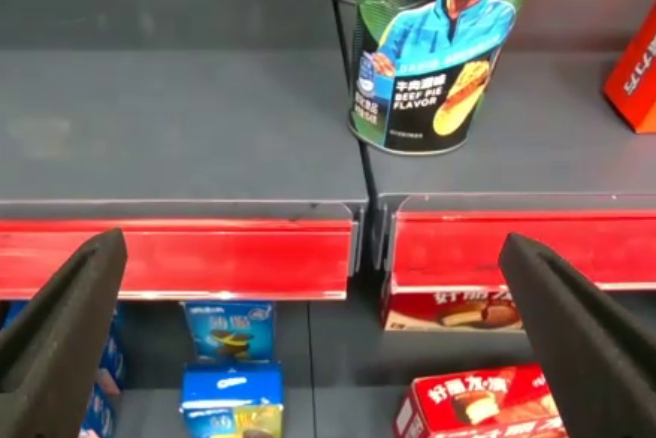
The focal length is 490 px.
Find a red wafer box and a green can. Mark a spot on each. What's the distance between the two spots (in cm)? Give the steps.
Red wafer box: at (478, 416), depth ≈ 47.7 cm
Green can: at (428, 36), depth ≈ 20.4 cm
Offset in the image plane ≈ 27.9 cm
Depth offset = 47.7 − 20.4 = 27.3 cm
Distance = √(offset in the image plane² + depth offset²) = √(27.9² + 27.3²) = 39.0 cm
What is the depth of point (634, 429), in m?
0.076
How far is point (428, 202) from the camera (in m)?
0.224
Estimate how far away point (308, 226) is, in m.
0.226
